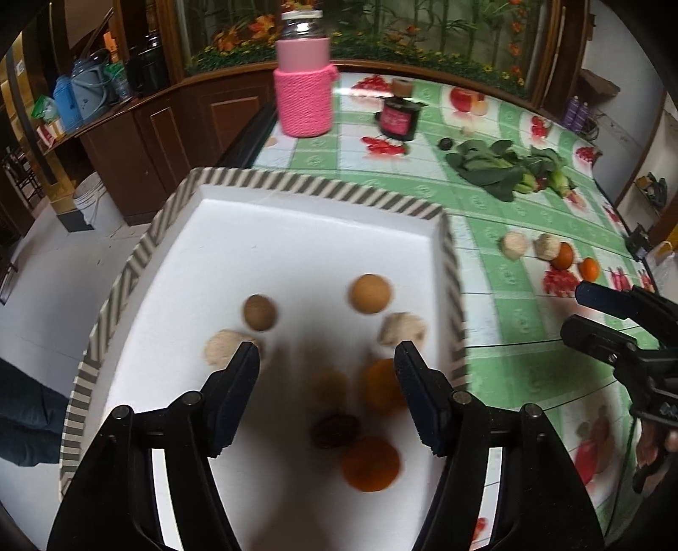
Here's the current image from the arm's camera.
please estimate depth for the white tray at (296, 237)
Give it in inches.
About 8.2 in.

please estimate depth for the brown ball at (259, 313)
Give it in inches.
About 6.1 in.

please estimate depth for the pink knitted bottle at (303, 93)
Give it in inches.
About 10.6 in.

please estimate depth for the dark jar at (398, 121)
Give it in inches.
About 12.2 in.

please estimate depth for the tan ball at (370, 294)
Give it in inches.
About 6.4 in.

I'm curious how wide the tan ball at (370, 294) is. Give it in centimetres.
About 2.9 cm.

